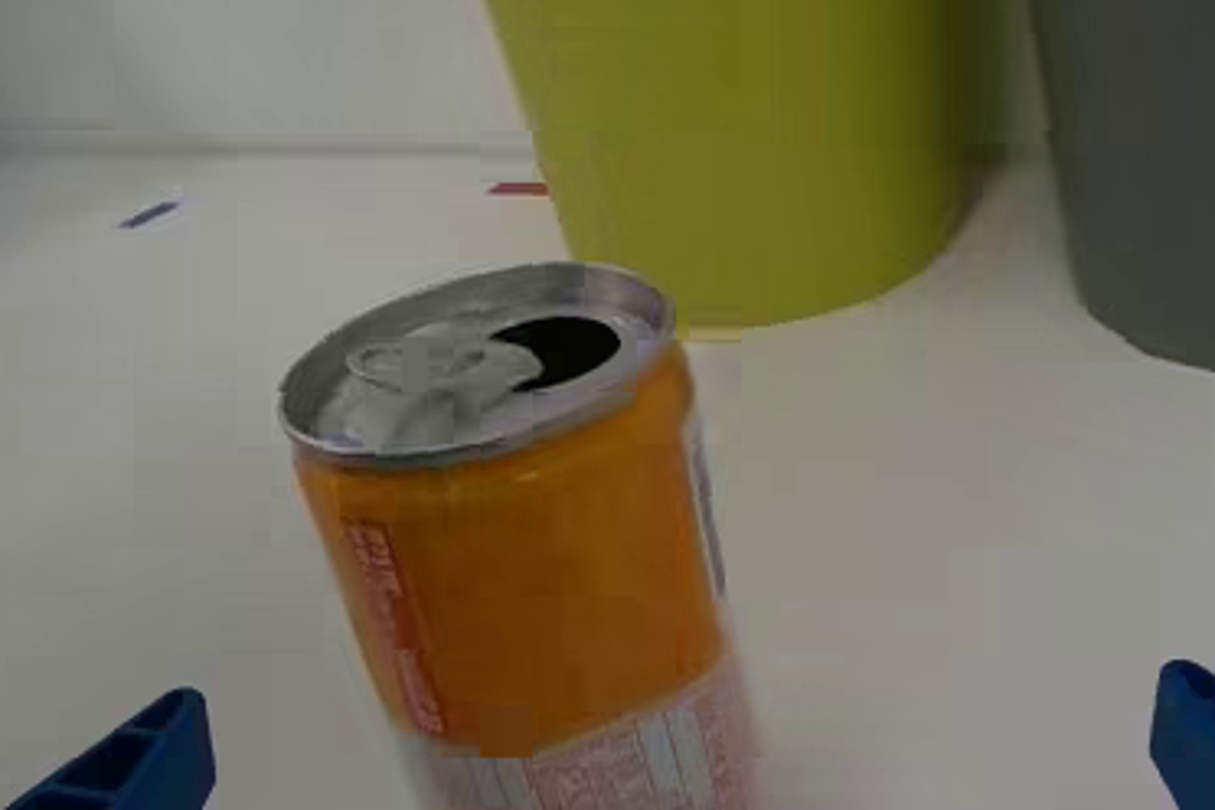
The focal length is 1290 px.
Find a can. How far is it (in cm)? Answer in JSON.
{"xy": [524, 530], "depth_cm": 14.7}
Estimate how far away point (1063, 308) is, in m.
0.438
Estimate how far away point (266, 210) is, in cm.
69.8
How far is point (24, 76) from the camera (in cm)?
84.5
